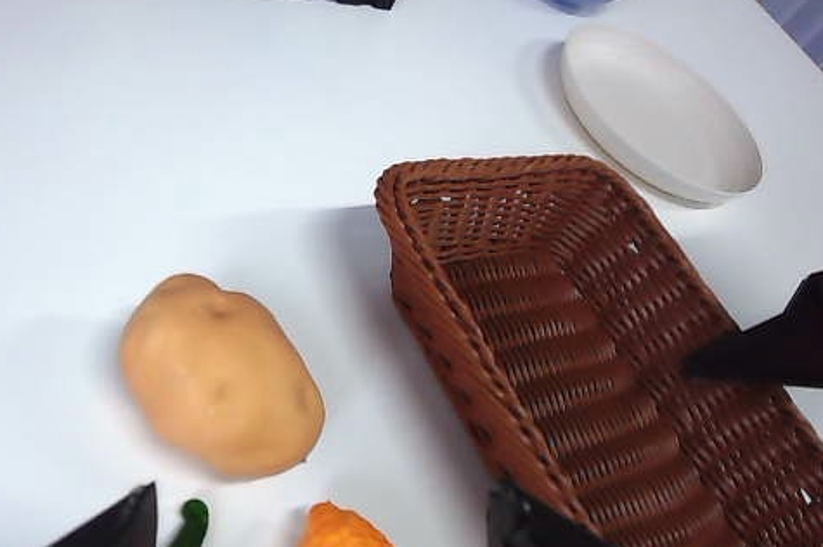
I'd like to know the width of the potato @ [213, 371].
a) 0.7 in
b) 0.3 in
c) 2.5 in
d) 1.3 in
c
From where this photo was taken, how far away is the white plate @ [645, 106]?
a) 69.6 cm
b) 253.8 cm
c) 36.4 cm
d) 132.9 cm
a
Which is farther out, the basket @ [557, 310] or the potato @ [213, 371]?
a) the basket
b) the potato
a
